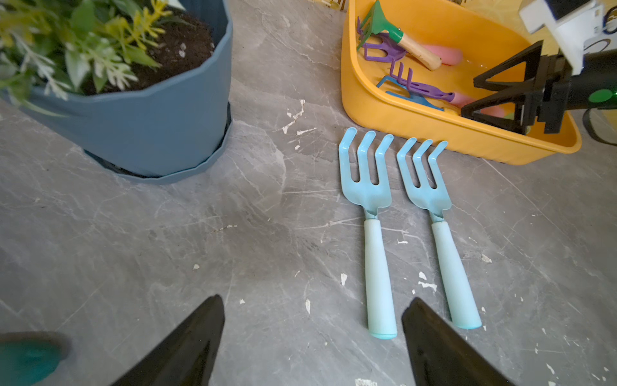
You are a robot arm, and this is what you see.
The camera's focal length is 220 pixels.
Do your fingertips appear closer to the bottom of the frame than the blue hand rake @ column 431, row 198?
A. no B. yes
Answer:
B
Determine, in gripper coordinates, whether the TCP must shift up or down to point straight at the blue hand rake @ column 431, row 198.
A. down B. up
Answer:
A
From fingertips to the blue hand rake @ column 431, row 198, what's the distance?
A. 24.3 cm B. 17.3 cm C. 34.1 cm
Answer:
A
